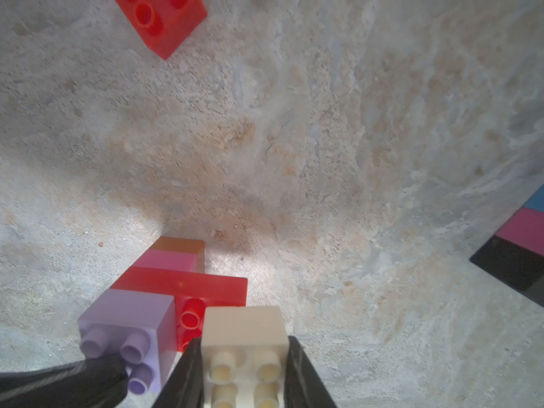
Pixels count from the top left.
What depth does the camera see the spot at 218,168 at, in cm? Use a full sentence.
The spot at 218,168 has a depth from the camera of 14.0 centimetres.

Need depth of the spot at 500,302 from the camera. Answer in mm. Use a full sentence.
Looking through the camera, the spot at 500,302 is about 172 millimetres away.

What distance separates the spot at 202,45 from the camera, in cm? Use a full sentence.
The z-distance from the camera to the spot at 202,45 is 12.3 centimetres.

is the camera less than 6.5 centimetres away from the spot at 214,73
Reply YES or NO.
NO.

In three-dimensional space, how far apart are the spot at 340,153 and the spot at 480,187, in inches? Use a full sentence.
Between the spot at 340,153 and the spot at 480,187, the distance is 3.2 inches.

